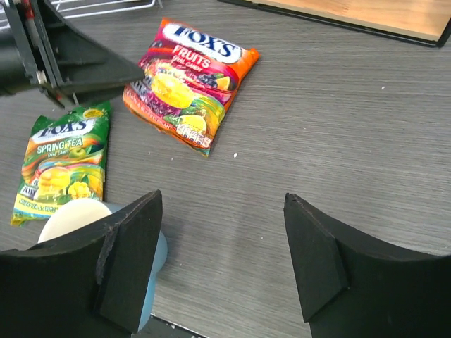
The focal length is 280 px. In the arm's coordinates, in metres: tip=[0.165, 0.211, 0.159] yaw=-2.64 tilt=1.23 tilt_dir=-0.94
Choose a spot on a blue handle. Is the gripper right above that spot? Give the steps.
Blue handle: at (161, 255)
Spot straight below the gripper: (270, 231)
Offset right in the image ≈ -0.110 m
Offset up in the image ≈ -0.024 m
Image right, in the arm's axes = (cos(yaw), sin(yaw)) = (cos(-2.64), sin(-2.64)) = (-0.877, -0.481)
Image up, in the arm's axes = (-sin(yaw), cos(yaw)) = (0.481, -0.877)
Move = offset right · image right + offset up · image up = -0.110 · (-0.877, -0.481) + (-0.024) · (0.481, -0.877) = (0.085, 0.074) m
Target = tip + move = (0.165, 0.211) + (0.085, 0.074) = (0.250, 0.285) m
Length of the move = √(0.085² + 0.074²) = 0.113 m
Lined up (within 0.02 m)? 0.113 ≥ 0.02, so no
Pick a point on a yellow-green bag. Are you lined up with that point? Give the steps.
Yellow-green bag: at (63, 158)
Spot straight below the gripper: (270, 231)
Offset right in the image ≈ -0.257 m
Offset up in the image ≈ 0.094 m
Image right, in the arm's axes = (cos(yaw), sin(yaw)) = (cos(-2.64), sin(-2.64)) = (-0.877, -0.481)
Image up, in the arm's axes = (-sin(yaw), cos(yaw)) = (0.481, -0.877)
Move = offset right · image right + offset up · image up = -0.257 · (-0.877, -0.481) + 0.094 · (0.481, -0.877) = (0.271, 0.041) m
Target = tip + move = (0.165, 0.211) + (0.271, 0.041) = (0.436, 0.252) m
Length of the move = √(0.271² + 0.041²) = 0.274 m
Lined up (within 0.02 m)? 0.274 ≥ 0.02, so no
